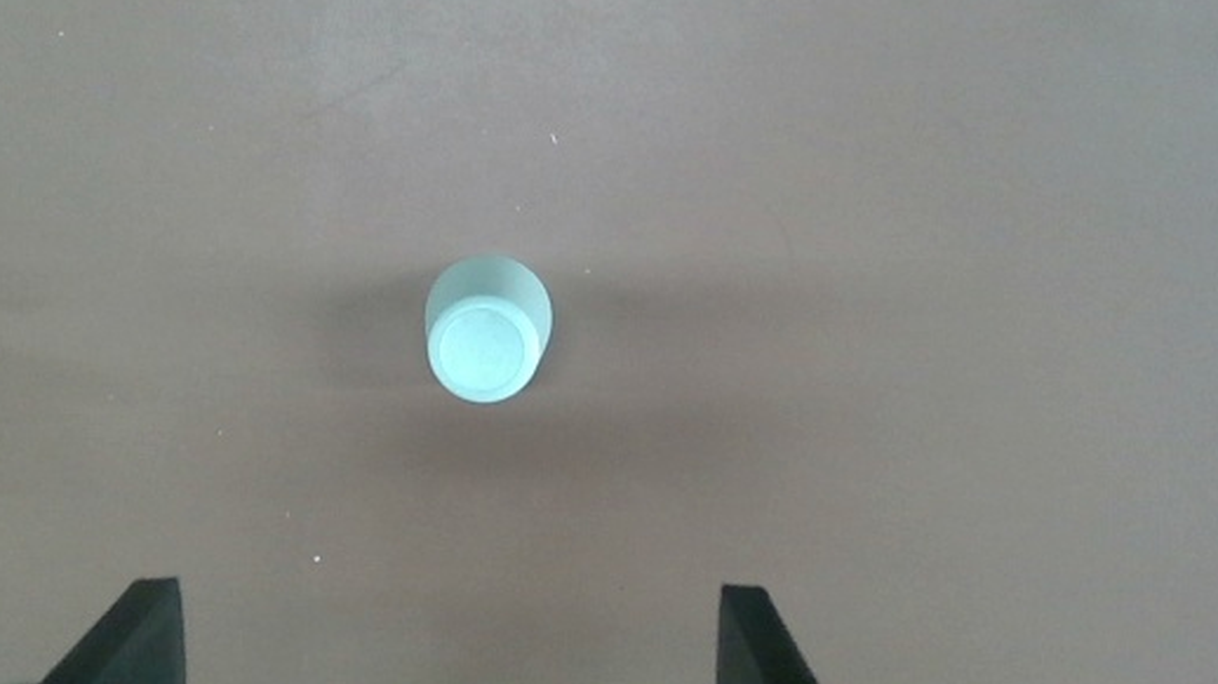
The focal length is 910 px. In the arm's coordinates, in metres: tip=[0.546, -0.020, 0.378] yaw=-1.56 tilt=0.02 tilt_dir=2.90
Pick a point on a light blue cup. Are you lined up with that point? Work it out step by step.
Light blue cup: pixel (485, 306)
Where the gripper would land: (496, 317)
Offset right in the image ~ -0.006 m
Offset up in the image ~ 0.006 m
Image right, in the arm's axes = (cos(yaw), sin(yaw)) = (cos(-1.56), sin(-1.56)) = (0.011, -1.000)
Image up, in the arm's axes = (-sin(yaw), cos(yaw)) = (1.000, 0.011)
Move = offset right * image right + offset up * image up = -0.006 * (0.011, -1.000) + 0.006 * (1.000, 0.011) = (0.006, 0.006) m
Goal = tip + move = (0.546, -0.020) + (0.006, 0.006) = (0.552, -0.014) m
Length of the move = sqrt(0.006**2 + 0.006**2) = 0.008 m
Lined up (within 0.02 m)? 0.008 < 0.02, so yes
